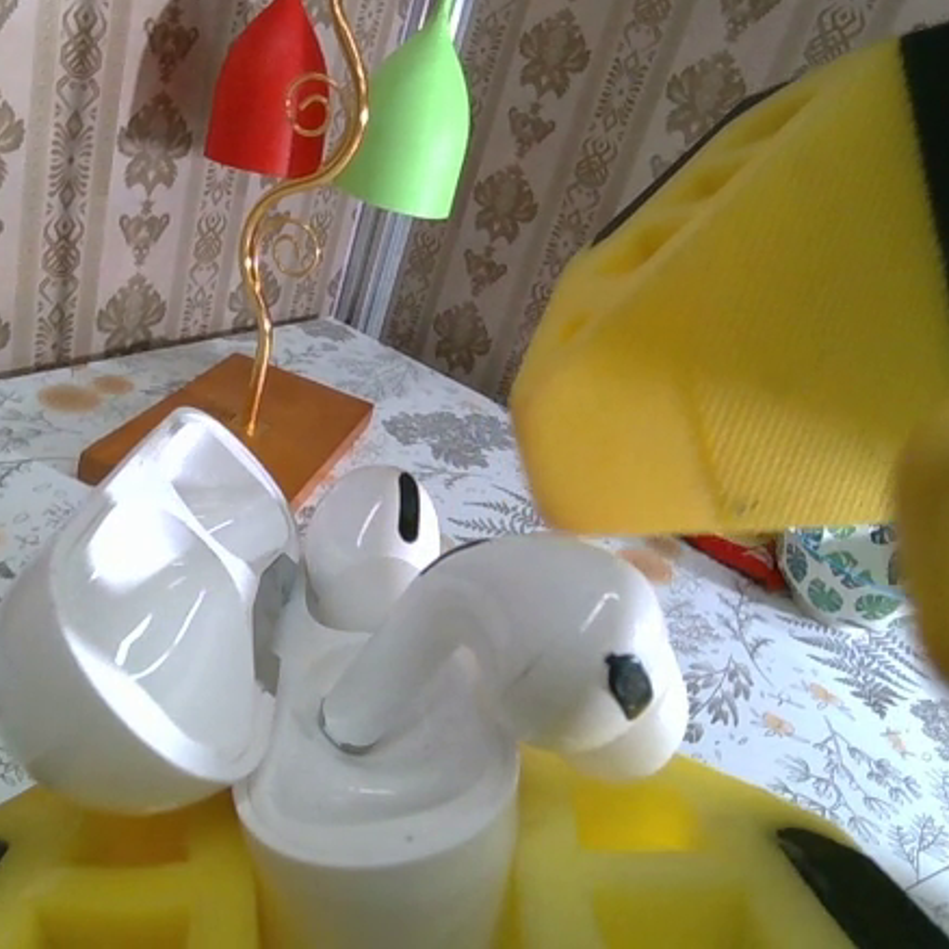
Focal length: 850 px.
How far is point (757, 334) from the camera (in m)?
0.08
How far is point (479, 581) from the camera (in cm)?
6.3
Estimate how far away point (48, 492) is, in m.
0.48
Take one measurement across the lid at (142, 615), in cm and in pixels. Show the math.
True span ≈ 2.2 cm
Opposite edges: (59, 531), (267, 740)
Span in the image = √((267 − 59)² + (740 − 531)²) = 295 px
